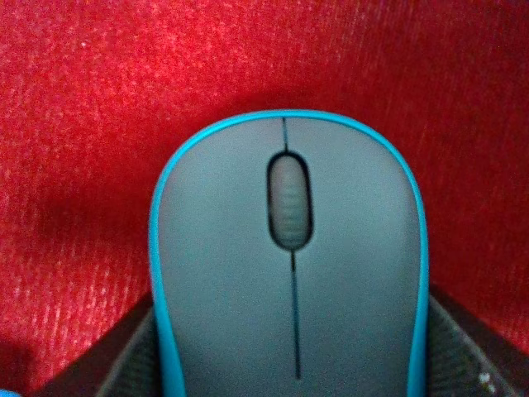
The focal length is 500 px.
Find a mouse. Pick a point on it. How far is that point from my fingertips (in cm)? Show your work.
Where the fingertips would meet: at (283, 323), depth ~ 12.4 cm
Mouse: at (289, 239), depth ~ 10.2 cm
Forward = object depth - fingertip depth = 10.2 - 12.4 = -2.2 cm
Right of the fingertips ~ 0.1 cm
Down from the fingertips ~ -2.2 cm
Straight-line distance = sqrt(forward**2 + right**2 + down**2) = sqrt((-2.2)**2 + 0.1**2 + (-2.2)**2) = 3.1 cm
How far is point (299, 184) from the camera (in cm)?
10.6
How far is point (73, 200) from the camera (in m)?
0.124
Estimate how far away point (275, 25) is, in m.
0.123
